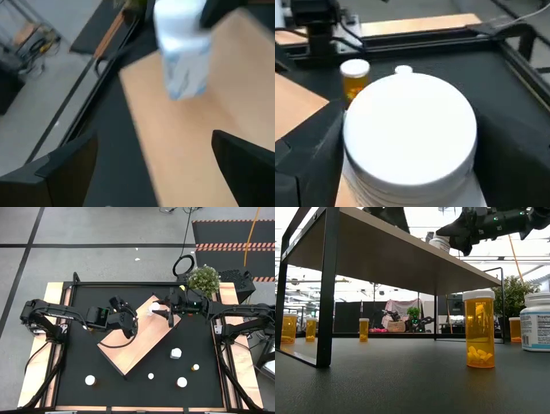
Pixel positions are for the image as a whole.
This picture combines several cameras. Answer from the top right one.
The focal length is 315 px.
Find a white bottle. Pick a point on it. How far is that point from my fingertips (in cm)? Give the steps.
Where the fingertips would meet: pixel (403, 111), depth ≈ 10.9 cm
White bottle: pixel (411, 142), depth ≈ 8.4 cm
Ahead = object depth - fingertip depth = 8.4 - 10.9 = -2.5 cm
Right of the fingertips ≈ 0.0 cm
Down from the fingertips ≈ 0.4 cm
Distance = √(ahead² + right² + down²) = √((-2.5)² + 0.0² + 0.4²) = 2.5 cm
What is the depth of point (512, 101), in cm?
50.7
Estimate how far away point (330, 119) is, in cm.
8.8
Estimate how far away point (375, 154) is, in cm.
8.3
